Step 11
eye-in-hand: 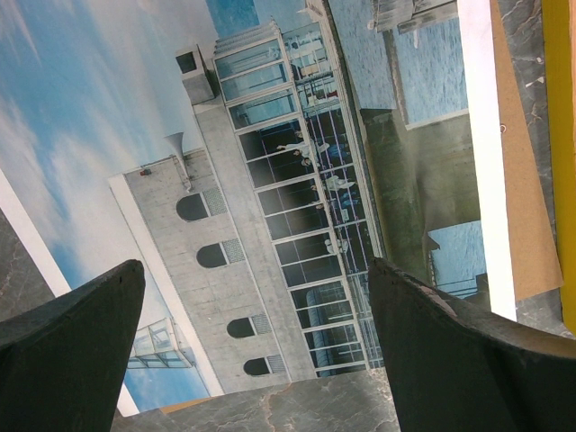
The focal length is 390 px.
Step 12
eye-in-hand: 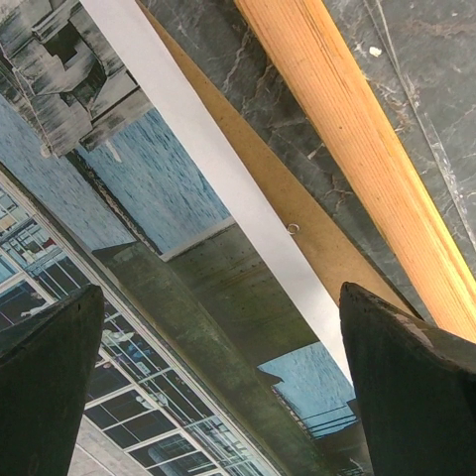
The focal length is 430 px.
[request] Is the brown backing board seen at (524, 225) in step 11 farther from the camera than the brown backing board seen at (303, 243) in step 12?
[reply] yes
